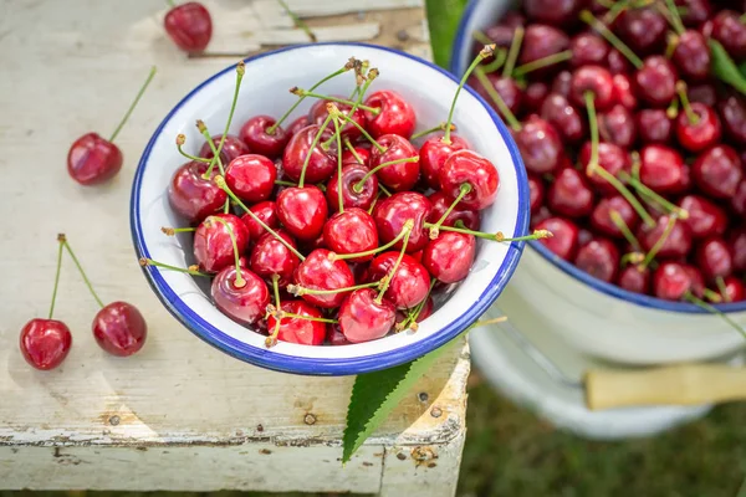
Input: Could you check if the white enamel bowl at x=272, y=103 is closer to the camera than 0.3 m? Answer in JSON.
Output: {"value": false}
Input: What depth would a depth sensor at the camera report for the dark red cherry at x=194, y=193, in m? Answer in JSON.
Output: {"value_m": 0.526}
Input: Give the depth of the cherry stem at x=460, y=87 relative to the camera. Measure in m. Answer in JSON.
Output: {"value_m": 0.526}
